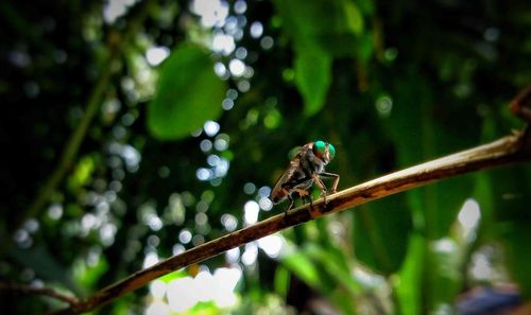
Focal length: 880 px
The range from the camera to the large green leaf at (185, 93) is 21.2 inches.
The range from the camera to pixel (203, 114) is 21.5 inches.
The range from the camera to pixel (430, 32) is 26.3 inches.
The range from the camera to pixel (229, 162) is 25.8 inches.
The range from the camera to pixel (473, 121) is 24.1 inches.
